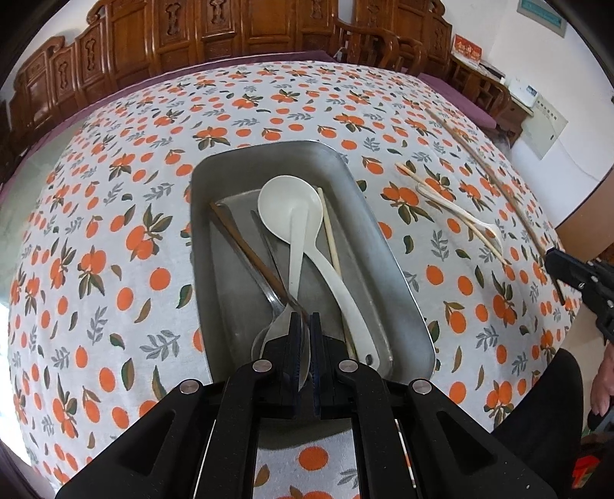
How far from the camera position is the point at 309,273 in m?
0.189

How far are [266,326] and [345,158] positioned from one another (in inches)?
8.38

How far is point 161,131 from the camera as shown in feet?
0.900

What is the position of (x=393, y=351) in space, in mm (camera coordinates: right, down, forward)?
(67, 70, 165)

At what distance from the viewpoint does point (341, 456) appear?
0.127 meters

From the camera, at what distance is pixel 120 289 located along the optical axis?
16.5 cm

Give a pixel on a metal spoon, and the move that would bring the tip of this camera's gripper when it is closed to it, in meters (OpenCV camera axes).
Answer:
(277, 308), offset (-0.021, -0.001, 0.039)

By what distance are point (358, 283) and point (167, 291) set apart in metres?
0.161

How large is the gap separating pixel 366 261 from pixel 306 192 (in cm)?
7.9

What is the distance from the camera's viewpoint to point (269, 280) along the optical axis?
17.4 cm

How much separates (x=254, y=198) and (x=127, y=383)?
0.205 m

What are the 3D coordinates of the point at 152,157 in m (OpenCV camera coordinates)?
(-0.208, -0.140, 0.246)

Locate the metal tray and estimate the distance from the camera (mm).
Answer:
(387,276), 159 mm

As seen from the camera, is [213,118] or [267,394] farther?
[213,118]

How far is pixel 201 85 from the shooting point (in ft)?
1.195

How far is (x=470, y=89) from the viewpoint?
865 millimetres

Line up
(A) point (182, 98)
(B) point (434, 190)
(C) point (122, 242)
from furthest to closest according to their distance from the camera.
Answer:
(A) point (182, 98)
(B) point (434, 190)
(C) point (122, 242)

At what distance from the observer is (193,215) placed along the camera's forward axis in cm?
15.1

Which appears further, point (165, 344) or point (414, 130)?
point (414, 130)
